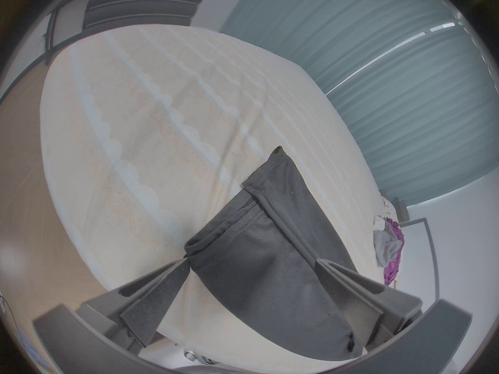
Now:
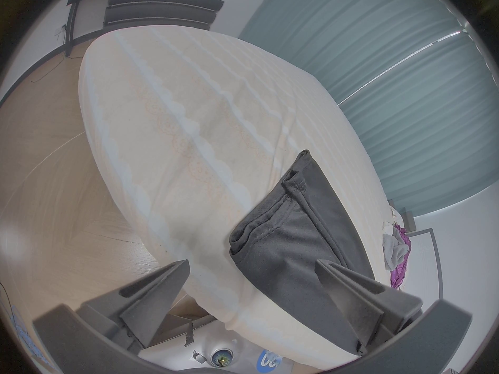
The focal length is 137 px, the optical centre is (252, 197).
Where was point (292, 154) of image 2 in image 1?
[251, 158]
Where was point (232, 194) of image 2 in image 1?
[158, 225]
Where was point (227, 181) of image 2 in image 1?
[152, 210]
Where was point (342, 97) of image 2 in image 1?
[330, 87]
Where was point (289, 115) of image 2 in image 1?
[253, 109]
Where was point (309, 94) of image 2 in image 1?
[287, 84]
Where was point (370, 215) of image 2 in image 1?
[357, 214]
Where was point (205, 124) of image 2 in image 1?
[131, 142]
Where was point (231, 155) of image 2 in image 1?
[159, 176]
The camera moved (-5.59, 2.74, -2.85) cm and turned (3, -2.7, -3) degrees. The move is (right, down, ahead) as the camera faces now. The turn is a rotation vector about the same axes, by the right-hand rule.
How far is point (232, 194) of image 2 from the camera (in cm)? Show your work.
Match in image 1: (158, 225)
Lens distortion: too large to triangulate
Depth by eye: about 13.0 cm
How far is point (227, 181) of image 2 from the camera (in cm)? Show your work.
Match in image 1: (152, 210)
Lens distortion: too large to triangulate
Depth by eye: about 13.1 cm
